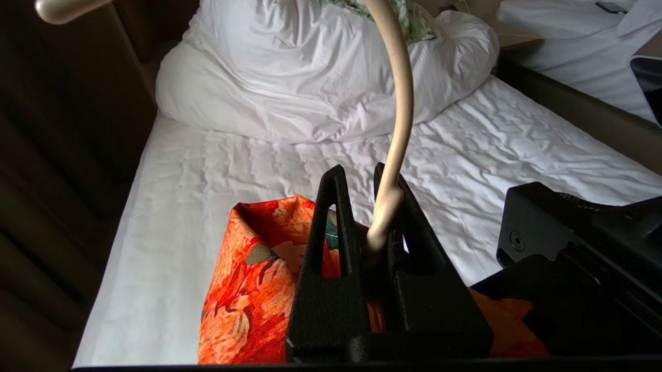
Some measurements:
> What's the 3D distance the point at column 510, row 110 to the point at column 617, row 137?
around 0.837 m
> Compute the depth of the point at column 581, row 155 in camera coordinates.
around 0.741 m
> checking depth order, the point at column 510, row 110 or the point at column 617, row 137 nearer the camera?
the point at column 510, row 110
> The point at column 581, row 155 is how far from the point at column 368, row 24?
around 0.581 m
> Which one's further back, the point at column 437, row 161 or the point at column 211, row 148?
the point at column 211, row 148
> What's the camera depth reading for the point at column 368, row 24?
around 0.829 m
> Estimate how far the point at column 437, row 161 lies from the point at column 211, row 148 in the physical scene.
around 0.631 m
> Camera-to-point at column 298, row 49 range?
around 0.846 m
